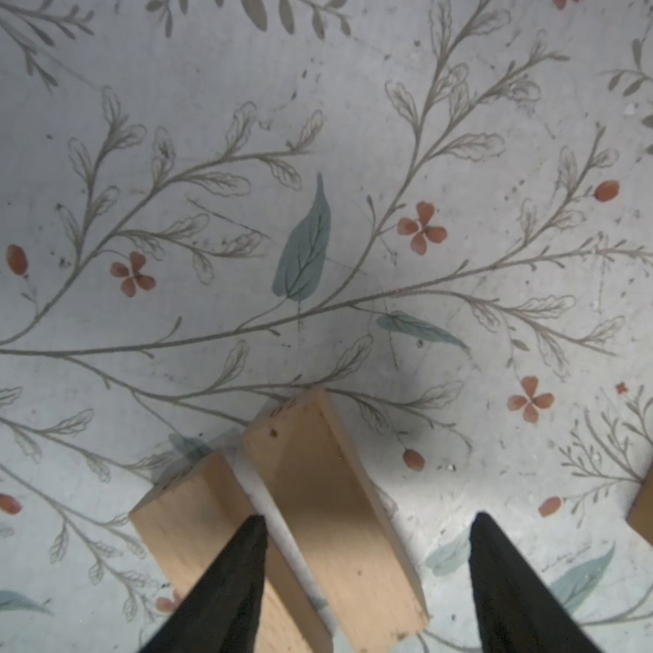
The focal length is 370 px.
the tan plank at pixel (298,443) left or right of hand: Left.
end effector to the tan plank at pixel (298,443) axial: 1.4 centimeters.
